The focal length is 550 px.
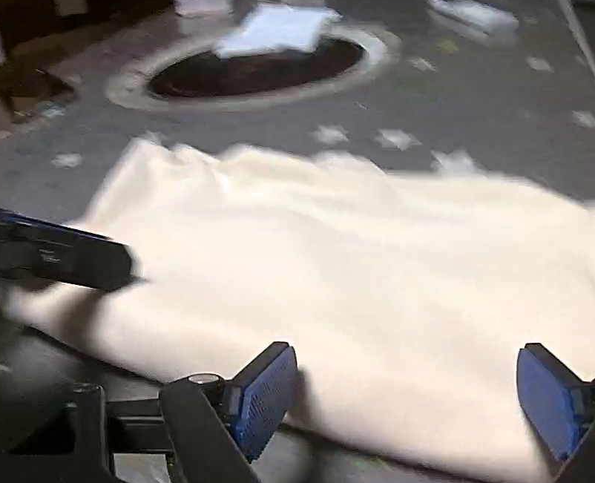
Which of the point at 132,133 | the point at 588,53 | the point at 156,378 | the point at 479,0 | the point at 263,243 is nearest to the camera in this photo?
the point at 156,378

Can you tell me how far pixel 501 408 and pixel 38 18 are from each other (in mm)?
5568

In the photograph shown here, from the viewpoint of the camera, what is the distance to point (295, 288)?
0.203 meters

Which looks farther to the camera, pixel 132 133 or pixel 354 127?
pixel 132 133

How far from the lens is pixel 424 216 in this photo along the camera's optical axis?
0.797 feet

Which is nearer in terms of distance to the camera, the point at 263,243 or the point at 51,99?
the point at 263,243

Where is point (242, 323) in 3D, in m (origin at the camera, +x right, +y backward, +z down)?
(-0.019, -0.188, 0.028)

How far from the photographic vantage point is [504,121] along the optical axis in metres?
0.367

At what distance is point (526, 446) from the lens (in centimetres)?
14.0

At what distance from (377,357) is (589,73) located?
1.375 feet

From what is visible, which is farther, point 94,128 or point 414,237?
point 94,128

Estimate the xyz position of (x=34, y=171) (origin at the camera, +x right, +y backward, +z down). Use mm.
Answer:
(-207, -394, -51)

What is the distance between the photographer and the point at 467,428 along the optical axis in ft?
0.488

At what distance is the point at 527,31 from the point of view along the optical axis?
577 mm

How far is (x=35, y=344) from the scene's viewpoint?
0.233 meters

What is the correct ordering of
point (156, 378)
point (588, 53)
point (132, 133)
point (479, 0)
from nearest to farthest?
point (156, 378) → point (132, 133) → point (588, 53) → point (479, 0)

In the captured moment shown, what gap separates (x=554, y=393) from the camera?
0.099 m

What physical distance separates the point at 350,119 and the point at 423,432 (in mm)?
284

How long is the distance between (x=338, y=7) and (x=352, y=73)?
0.326 m

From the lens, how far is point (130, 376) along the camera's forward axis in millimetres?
209

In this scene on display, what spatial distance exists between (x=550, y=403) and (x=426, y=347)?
71mm

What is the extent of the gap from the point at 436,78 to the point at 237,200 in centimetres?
26.5

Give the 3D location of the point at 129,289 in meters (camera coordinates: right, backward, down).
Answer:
(-0.066, -0.209, 0.019)
